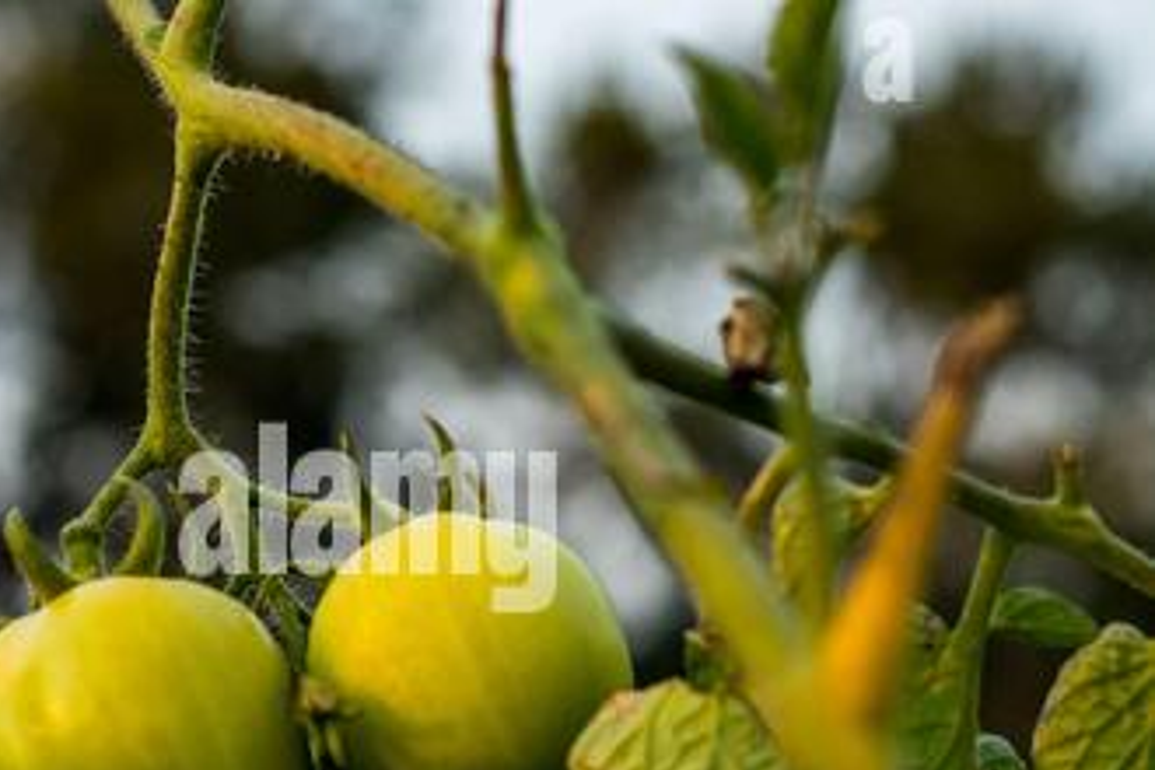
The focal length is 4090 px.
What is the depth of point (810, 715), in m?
0.468
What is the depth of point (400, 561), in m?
0.711
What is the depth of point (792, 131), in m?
0.562
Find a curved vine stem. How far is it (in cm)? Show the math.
Position in the image: (162, 351)
Edge pixels: (92, 575), (211, 29)
Apparent size = √((211 - 92)² + (575 - 29)²) = 559 px
True size ≈ 9.7 cm
Depth = focal length · true size / apparent size = 4090 · 9.7 / 559 = 71.0 cm
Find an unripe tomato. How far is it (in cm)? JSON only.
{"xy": [134, 750], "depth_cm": 69.3}
